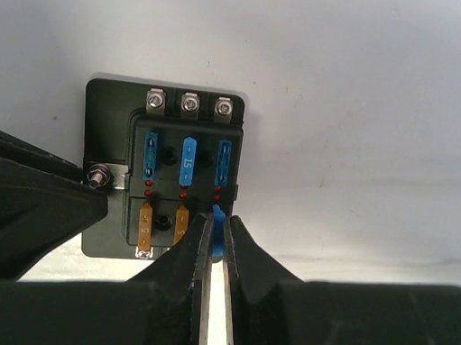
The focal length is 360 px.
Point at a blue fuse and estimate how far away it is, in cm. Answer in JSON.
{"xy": [189, 149], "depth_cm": 15.0}
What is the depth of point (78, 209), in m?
0.137
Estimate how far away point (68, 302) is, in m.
0.032
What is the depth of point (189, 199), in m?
0.163
